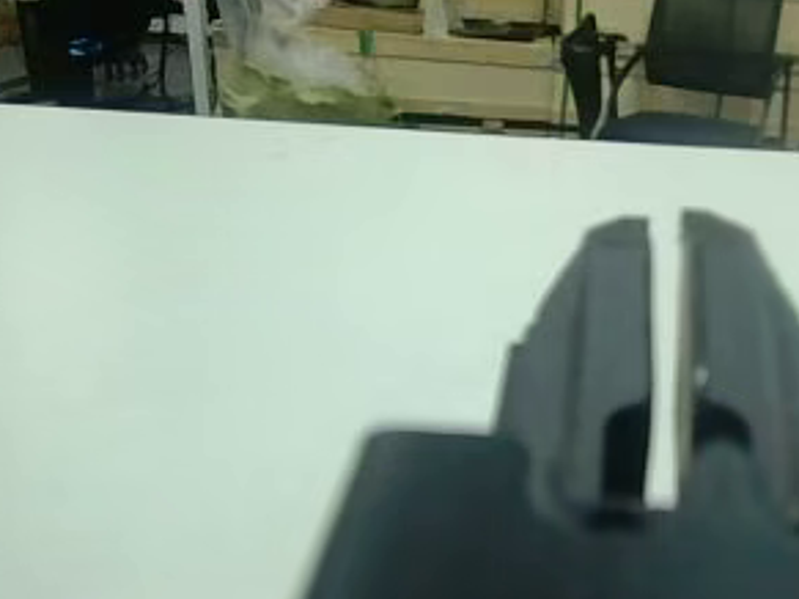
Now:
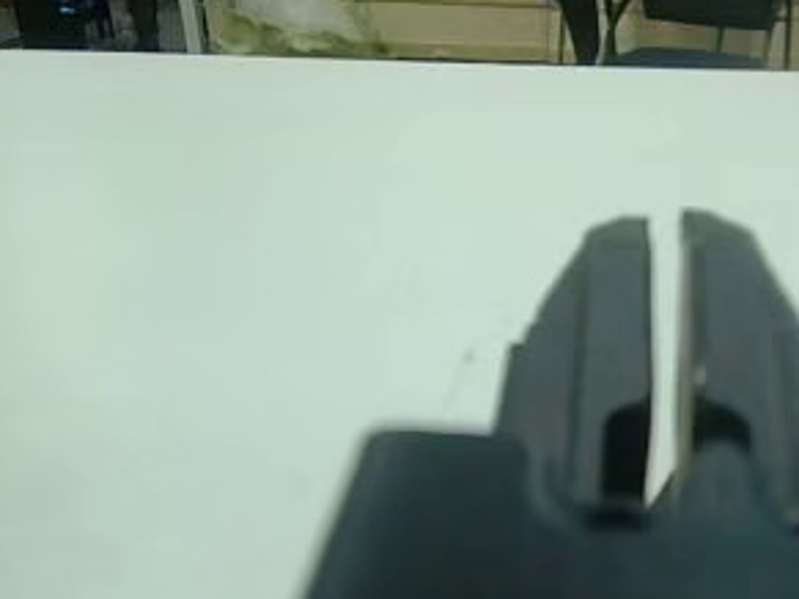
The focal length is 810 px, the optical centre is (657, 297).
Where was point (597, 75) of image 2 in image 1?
[598, 140]
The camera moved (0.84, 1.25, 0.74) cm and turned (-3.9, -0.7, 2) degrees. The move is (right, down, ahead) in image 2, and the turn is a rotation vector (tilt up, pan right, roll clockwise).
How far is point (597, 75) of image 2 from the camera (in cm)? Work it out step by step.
In image 1: (598, 140)
Lens distortion: small
Without the rotation = (598, 140) rotated by (3.9, 0.7, -2) degrees = (601, 84)
Shift in y = 84 - 75 = 9 px, too small to triangulate
Estimated depth ≈ 62.7 cm
